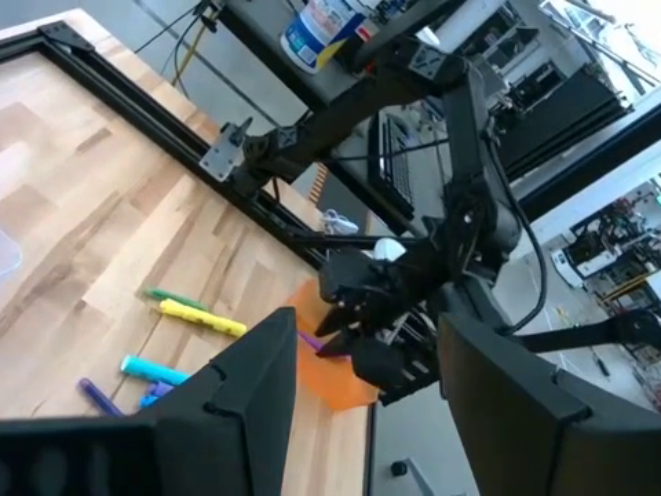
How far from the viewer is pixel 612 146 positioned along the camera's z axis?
643 mm

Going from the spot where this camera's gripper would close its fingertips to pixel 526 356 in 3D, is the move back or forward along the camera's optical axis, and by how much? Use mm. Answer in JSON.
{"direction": "back", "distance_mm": 29}

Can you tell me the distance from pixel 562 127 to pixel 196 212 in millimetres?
3643

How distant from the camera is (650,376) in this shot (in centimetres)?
474.1

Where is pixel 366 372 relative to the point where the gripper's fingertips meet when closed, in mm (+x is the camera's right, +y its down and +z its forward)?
(27, 108, 346)

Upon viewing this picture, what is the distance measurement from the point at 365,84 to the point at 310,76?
38.6 cm

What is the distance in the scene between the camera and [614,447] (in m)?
0.050

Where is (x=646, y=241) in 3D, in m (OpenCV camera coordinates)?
(3.445, -0.067, 4.799)

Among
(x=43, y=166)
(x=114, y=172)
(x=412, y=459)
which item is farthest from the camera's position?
(x=412, y=459)

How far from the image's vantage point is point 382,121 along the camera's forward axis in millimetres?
1308

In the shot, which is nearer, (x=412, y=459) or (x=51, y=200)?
(x=51, y=200)

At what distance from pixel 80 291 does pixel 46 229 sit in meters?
0.085

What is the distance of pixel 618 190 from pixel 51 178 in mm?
4167

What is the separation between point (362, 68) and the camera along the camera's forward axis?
1.031 meters

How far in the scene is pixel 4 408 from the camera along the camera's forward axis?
39.2cm

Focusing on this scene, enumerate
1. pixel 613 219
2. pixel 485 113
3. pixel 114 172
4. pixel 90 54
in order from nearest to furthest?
pixel 485 113, pixel 114 172, pixel 90 54, pixel 613 219

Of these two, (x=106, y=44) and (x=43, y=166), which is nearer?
(x=43, y=166)

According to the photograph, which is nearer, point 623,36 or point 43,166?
point 43,166

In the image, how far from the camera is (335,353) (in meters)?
0.539

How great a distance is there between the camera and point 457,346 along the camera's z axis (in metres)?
0.092

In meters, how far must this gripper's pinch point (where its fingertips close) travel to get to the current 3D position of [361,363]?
0.363

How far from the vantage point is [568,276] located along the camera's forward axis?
5.272m

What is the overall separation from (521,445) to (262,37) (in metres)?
0.988

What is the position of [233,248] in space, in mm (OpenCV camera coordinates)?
(-155, 1, 714)

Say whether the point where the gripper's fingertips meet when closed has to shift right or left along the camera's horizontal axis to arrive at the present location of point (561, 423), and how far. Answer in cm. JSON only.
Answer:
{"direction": "right", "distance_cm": 2.0}

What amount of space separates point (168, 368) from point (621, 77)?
4673 mm

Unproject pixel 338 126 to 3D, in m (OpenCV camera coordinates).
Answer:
(0.011, -0.178, 0.653)
